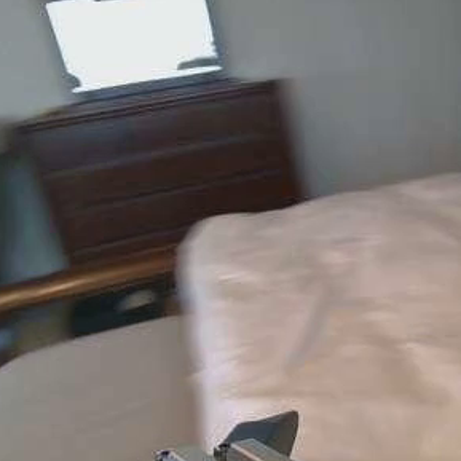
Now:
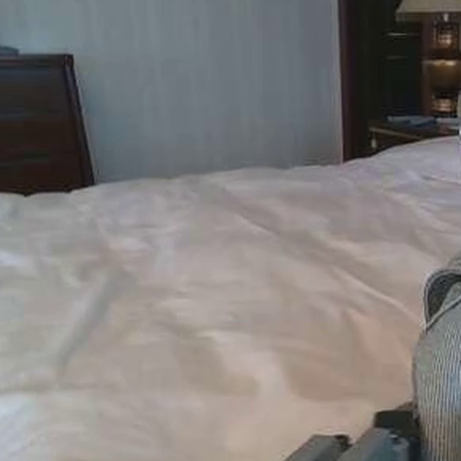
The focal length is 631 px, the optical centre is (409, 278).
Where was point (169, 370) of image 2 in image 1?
[374, 380]
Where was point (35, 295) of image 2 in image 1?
[266, 309]
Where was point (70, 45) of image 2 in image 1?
[282, 71]
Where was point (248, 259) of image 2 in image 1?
[439, 271]
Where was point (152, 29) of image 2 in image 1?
[349, 45]
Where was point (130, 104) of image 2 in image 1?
[332, 116]
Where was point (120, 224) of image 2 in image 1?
[329, 239]
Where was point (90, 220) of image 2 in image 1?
[304, 237]
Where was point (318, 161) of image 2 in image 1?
out of view
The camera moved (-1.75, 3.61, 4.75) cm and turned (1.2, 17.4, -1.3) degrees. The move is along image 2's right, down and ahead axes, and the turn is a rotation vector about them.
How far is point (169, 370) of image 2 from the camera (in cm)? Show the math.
Same point in image 1: (374, 380)
Lens distortion: small
Corrected for the turn = (374, 380) rotated by (-1.2, -17.4, 1.3) degrees = (169, 398)
Parallax in y = 398 - 370 = 28 px
Pixels from centre = 398 - 278 = 120 px
Depth = (focal length * move down - pixels from centre * move ahead) / parallax = (631 * 3.61 - 120 * 4.75) / 28 = (2277.91 - 570) / 28 = 1707.91 / 28 = 61.0 cm
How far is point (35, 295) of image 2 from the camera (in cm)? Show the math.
Same point in image 1: (266, 309)
Lens distortion: small
Corrected for the turn = (266, 309) rotated by (-1.2, -17.4, 1.3) degrees = (41, 321)
Parallax in y = 321 - 295 = 26 px
Pixels from centre = 321 - 278 = 43 px
Depth = (focal length * move down - pixels from centre * move ahead) / parallax = (631 * 3.61 - 43 * 4.75) / 26 = (2277.91 - 204.25) / 26 = 2073.66 / 26 = 79.8 cm
